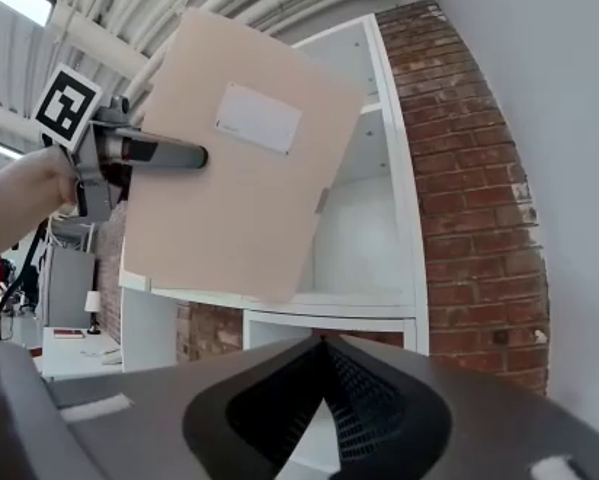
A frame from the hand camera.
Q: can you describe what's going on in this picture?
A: a hand-held gripper with a black and white marker on it is holding a big item in front of a white shelf unit, next to a brick wall.
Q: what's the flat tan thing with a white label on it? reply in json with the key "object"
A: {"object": "folder"}
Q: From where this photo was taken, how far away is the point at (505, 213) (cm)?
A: around 40.5 cm
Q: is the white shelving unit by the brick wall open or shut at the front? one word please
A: open
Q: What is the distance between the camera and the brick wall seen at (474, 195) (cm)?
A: around 45.3 cm
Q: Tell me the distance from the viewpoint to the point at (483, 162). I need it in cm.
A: around 44.7 cm
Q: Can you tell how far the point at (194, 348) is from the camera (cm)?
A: around 93.0 cm
